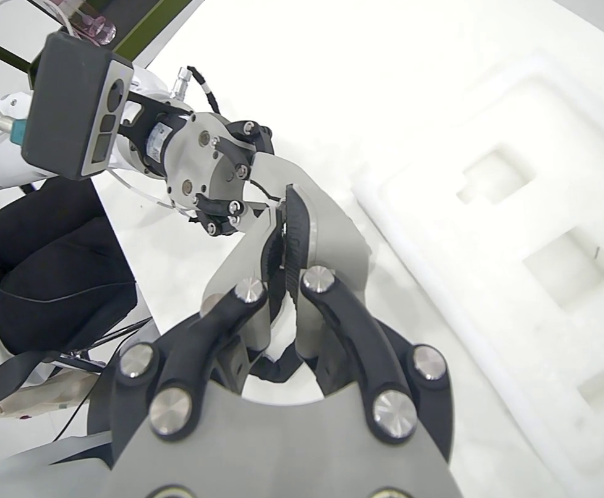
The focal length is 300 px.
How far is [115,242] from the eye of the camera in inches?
21.67

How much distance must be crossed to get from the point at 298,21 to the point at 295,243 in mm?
393

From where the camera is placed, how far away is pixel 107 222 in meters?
0.563

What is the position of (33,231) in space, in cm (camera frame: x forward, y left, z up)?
(59.1, 57.6, 3.3)

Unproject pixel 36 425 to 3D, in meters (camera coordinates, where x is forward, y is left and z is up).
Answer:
(1.418, 1.300, -0.870)

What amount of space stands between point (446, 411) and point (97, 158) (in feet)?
0.625

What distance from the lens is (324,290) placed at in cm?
8.4

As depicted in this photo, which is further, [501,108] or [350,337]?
[501,108]

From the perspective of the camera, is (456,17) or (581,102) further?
(456,17)

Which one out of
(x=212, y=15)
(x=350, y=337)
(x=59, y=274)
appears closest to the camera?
(x=350, y=337)

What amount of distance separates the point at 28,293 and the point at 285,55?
2.130 feet

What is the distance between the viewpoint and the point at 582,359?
0.740 feet

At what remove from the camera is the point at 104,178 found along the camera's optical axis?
48.3 centimetres

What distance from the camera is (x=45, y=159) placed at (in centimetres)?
13.6

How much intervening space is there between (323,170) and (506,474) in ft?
1.102

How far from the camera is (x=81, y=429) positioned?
101.5 centimetres

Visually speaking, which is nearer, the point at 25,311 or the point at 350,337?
the point at 350,337

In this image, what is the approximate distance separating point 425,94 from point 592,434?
32.5 centimetres

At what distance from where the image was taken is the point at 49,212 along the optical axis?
0.591 metres

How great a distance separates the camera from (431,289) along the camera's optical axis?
25.8 centimetres

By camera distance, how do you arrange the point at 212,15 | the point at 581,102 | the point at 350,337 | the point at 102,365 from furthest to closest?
the point at 102,365, the point at 212,15, the point at 581,102, the point at 350,337

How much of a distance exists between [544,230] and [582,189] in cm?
4.4

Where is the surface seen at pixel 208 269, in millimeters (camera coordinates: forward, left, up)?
(393, 128, -28)
